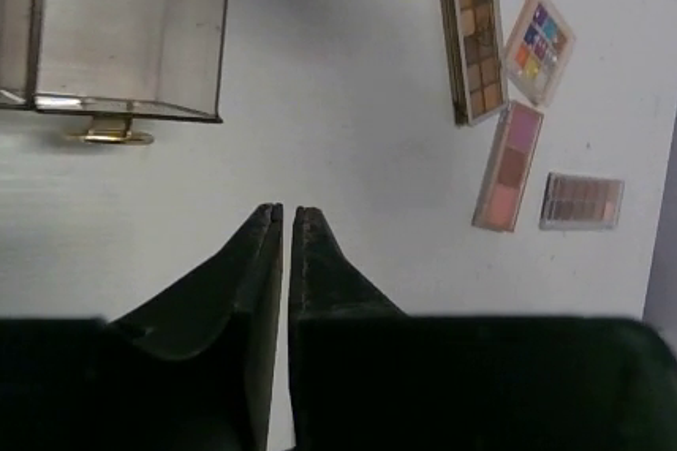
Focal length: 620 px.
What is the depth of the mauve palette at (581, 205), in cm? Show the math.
Actual span ~ 5.3 cm
Opposite edges: (579, 229), (584, 175)
Span in the image = sqrt((584 - 579)**2 + (229 - 175)**2) = 54 px
Distance from the camera = focal length * actual span / span in the image = 620 * 5.3 / 54 = 60.9 cm
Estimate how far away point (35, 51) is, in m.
0.226
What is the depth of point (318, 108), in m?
0.388
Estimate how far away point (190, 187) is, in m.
0.341
